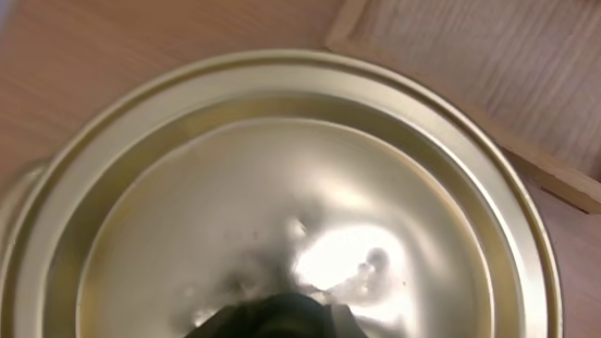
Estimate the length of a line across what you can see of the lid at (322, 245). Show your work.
Real size ≈ 17.2 cm
Endpoints: (18, 224), (554, 261)
Size in pixels = √((554 − 18)² + (261 − 224)²) = 537 px
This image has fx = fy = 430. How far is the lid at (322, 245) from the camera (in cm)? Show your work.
Distance from the camera = focal length × real size ÷ size in pixels = 430 × 17.2 ÷ 537 = 13.8 cm
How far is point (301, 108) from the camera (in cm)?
14.0
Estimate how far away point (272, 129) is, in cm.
14.3
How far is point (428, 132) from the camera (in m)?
0.137
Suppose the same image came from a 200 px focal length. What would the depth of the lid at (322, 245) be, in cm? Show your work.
Distance from the camera = focal length × real size ÷ size in pixels = 200 × 17.2 ÷ 537 = 6.4 cm
